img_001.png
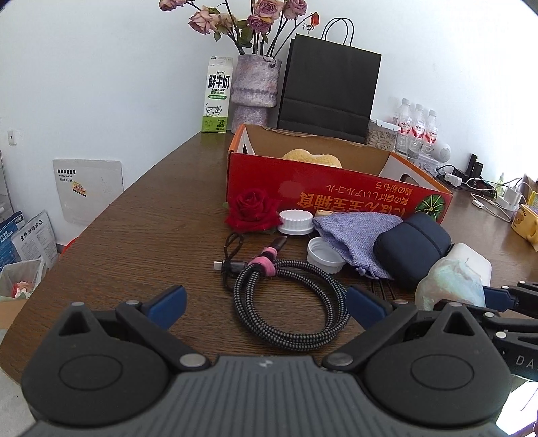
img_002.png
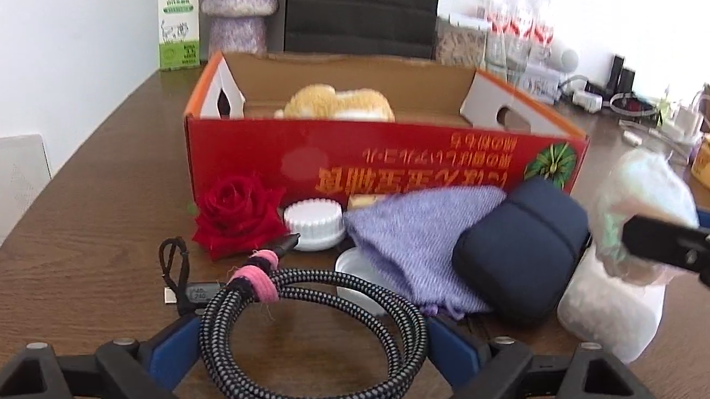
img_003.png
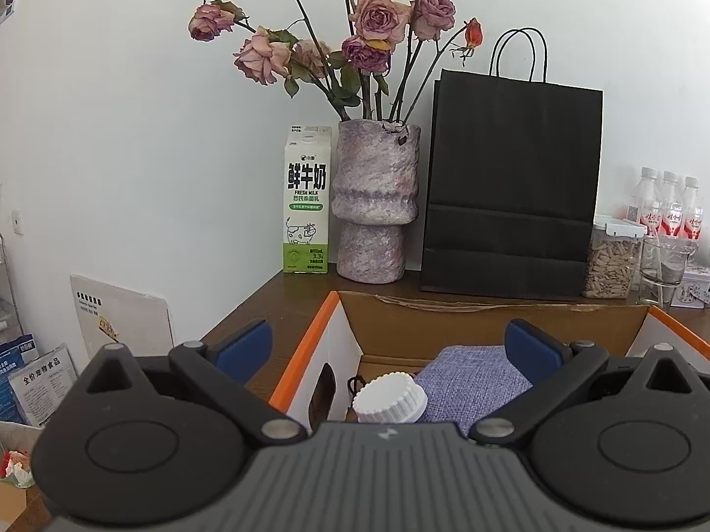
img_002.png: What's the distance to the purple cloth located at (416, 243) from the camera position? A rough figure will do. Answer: Looks like 0.23 m.
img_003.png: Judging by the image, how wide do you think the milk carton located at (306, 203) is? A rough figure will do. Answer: 0.07 m, roughly.
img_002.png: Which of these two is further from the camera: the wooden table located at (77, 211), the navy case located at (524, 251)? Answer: The farther one is the wooden table.
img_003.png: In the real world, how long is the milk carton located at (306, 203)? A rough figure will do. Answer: around 0.23 m
